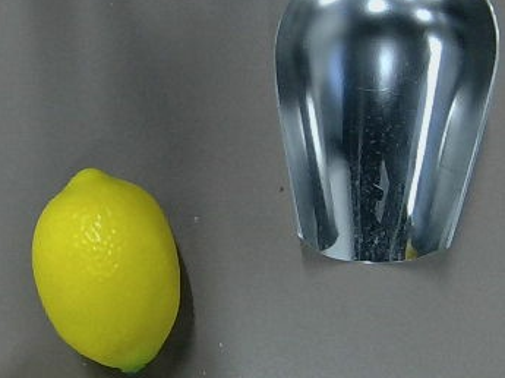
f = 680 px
- Which half of a mirrored copy of this photo contains the lemon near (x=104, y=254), right or left?
- Right.
- If the robot shifts sideways to the camera's left, does it go toward or away from the lemon?
- Toward.
